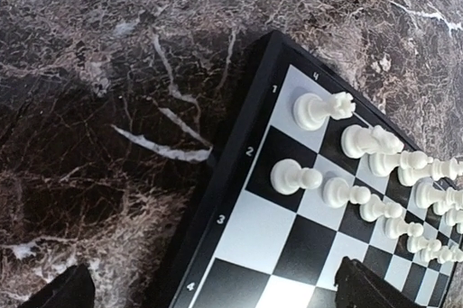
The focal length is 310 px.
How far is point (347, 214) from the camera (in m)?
0.151
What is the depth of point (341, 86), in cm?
15.8
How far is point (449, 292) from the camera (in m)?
0.231
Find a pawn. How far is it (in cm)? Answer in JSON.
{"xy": [289, 176], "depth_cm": 13.3}
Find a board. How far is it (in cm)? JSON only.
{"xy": [254, 262], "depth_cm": 12.8}
